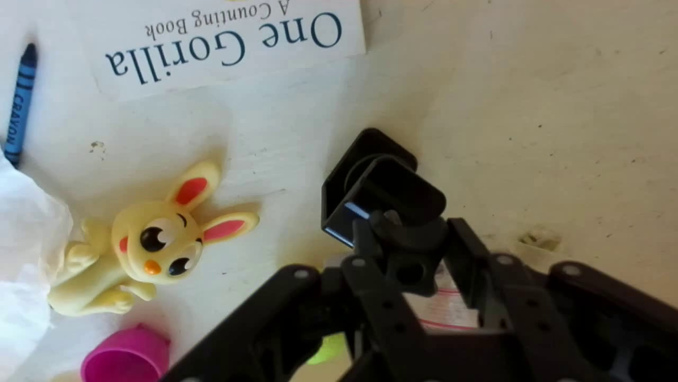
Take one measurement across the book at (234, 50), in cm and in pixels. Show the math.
True size: about 15.7 cm
Edges: (85, 50), (365, 50)
Size in pixels = 365 - 85 = 280 px
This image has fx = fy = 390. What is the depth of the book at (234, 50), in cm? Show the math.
Distance = focal length * true size / size in pixels = 390 * 15.7 / 280 = 21.9 cm
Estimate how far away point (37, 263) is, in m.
0.241
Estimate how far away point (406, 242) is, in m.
0.155
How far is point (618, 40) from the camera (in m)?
0.237
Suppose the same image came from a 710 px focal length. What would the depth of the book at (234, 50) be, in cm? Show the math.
Distance = focal length * true size / size in pixels = 710 * 15.7 / 280 = 39.8 cm
